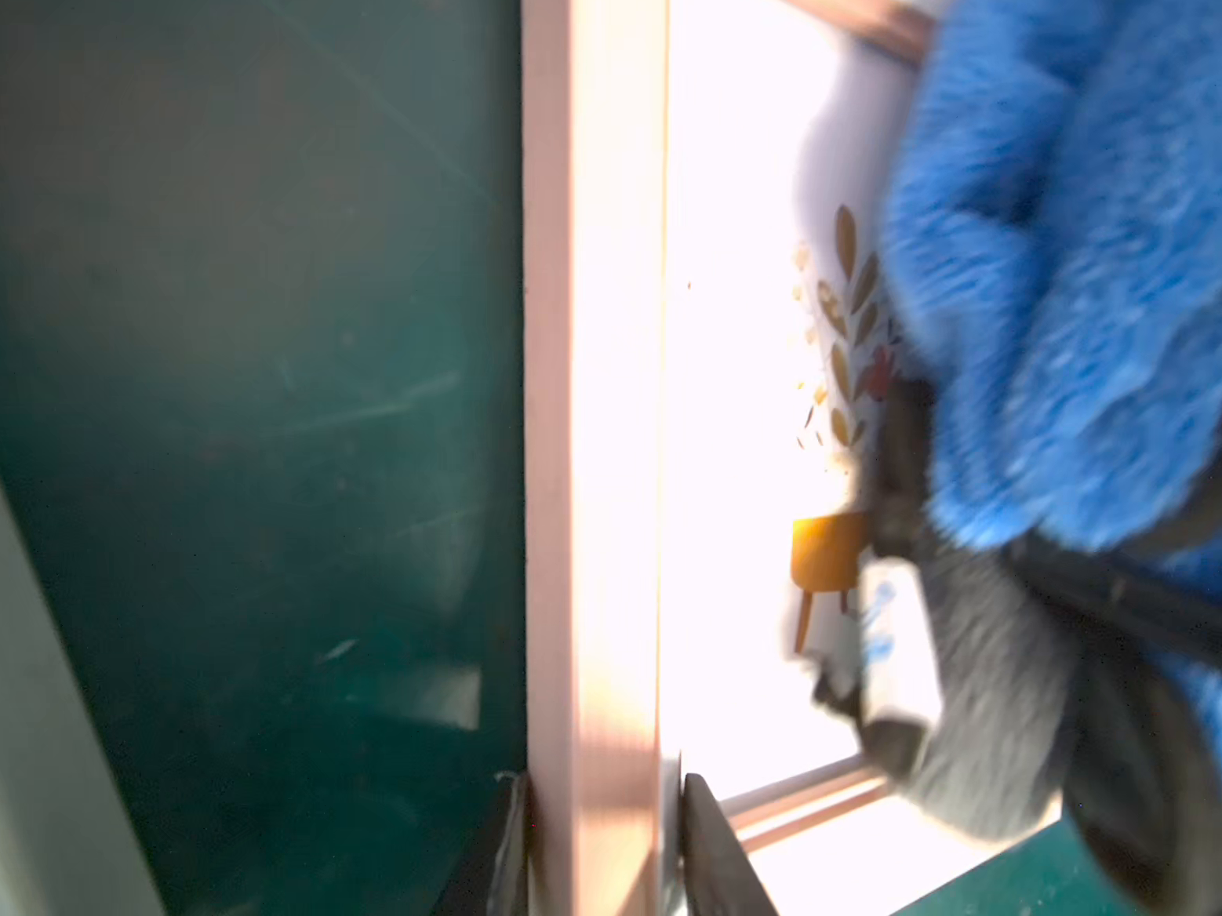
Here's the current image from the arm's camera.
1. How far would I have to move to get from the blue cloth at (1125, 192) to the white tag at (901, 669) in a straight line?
Best guess: 7.2 cm.
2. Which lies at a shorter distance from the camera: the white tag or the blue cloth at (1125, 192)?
The blue cloth sits closer.
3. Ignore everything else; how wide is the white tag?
I'd say 1.2 cm.
